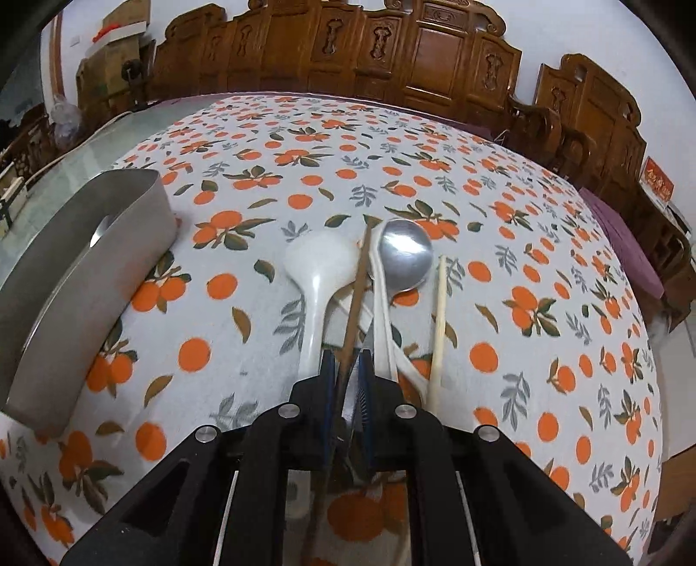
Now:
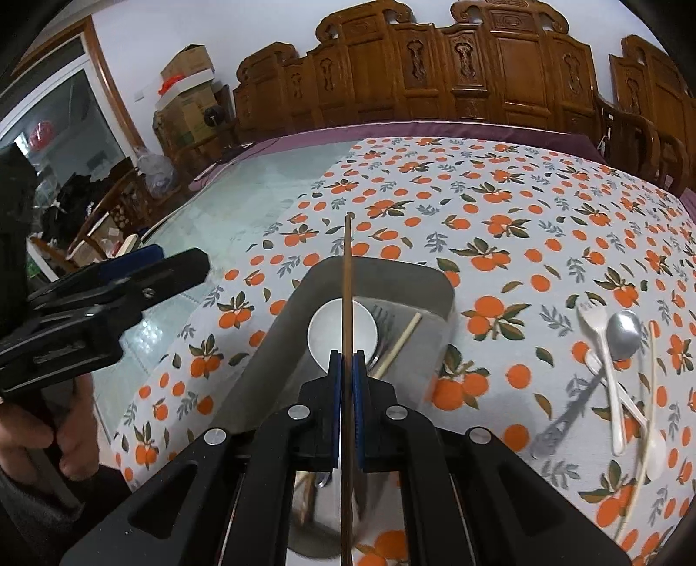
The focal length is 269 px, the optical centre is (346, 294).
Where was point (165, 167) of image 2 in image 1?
[75, 118]
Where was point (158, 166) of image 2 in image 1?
[69, 116]
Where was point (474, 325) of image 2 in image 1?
[200, 235]
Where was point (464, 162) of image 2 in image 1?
[303, 114]
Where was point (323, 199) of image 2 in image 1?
[158, 142]
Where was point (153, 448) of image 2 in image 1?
out of view
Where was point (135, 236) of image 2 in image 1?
[21, 180]
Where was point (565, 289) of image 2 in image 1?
[333, 209]
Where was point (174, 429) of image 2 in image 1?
out of view
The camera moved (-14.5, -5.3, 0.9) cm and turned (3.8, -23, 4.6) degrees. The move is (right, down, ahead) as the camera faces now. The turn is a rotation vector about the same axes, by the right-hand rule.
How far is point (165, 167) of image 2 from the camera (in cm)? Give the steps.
Match in image 1: (75, 118)
Lens distortion: too large to triangulate
Estimated depth ~ 137.0 cm
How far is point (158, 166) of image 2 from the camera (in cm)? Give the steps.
Match in image 1: (69, 116)
Lens distortion: too large to triangulate
Estimated depth ~ 134.5 cm
